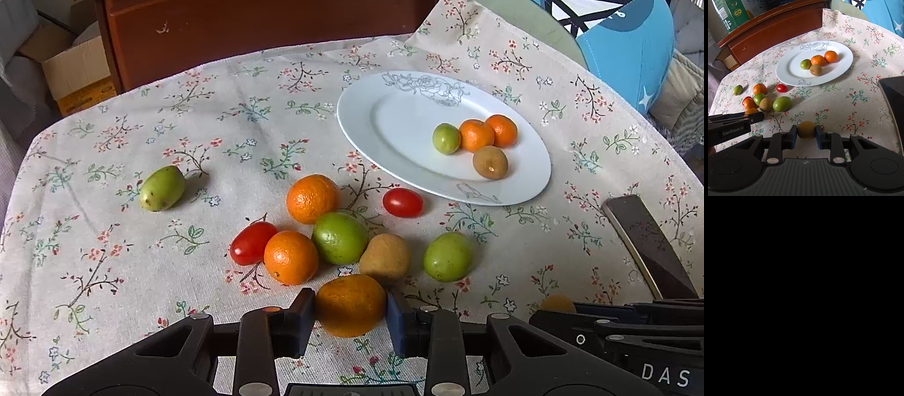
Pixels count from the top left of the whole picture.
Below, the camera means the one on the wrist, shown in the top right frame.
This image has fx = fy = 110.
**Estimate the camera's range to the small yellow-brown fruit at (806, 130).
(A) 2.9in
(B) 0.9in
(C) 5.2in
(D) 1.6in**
C

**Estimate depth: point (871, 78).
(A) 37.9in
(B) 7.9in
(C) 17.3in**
B

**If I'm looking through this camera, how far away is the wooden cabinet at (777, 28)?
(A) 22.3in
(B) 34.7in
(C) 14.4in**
C

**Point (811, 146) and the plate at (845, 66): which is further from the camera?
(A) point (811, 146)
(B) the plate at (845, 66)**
B

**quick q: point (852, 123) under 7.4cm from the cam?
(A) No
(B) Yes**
A

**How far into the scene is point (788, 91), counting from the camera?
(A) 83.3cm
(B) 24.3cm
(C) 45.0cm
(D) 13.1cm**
B

